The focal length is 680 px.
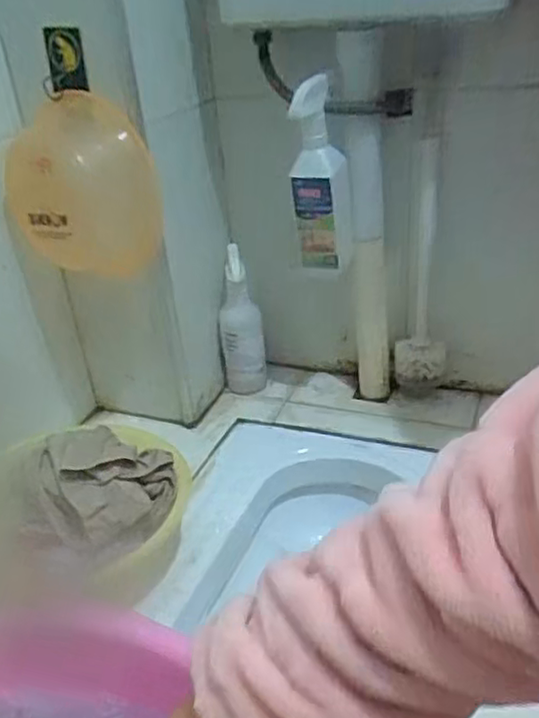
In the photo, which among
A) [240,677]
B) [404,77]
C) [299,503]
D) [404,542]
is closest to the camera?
[404,542]

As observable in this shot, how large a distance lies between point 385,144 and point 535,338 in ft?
1.254

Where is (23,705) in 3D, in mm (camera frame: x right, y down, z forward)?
(-196, 276, 517)

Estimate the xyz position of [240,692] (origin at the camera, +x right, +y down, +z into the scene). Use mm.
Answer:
(-13, 147, 290)

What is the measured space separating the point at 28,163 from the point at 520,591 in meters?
0.719

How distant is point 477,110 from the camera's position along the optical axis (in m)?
0.839

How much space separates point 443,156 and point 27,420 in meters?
0.714

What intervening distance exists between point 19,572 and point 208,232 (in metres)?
0.554

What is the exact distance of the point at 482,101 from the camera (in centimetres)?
82.7

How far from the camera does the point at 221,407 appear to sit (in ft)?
3.651

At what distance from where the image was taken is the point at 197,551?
85.4 cm

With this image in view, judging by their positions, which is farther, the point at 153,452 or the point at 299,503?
the point at 299,503

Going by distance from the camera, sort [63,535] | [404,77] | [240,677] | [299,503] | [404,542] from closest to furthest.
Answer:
[404,542], [240,677], [63,535], [404,77], [299,503]

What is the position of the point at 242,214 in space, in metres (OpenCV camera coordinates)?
(-0.041, -0.216, 1.038)

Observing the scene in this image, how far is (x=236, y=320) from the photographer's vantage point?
3.540 feet

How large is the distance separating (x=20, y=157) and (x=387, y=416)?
0.633m

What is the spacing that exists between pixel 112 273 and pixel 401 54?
450mm

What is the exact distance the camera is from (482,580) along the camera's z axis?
246 mm

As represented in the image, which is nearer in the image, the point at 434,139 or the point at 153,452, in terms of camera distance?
the point at 153,452

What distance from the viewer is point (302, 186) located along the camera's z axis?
876mm

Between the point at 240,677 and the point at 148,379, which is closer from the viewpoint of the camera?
the point at 240,677

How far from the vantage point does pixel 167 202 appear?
1.029 meters

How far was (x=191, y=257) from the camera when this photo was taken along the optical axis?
1035mm
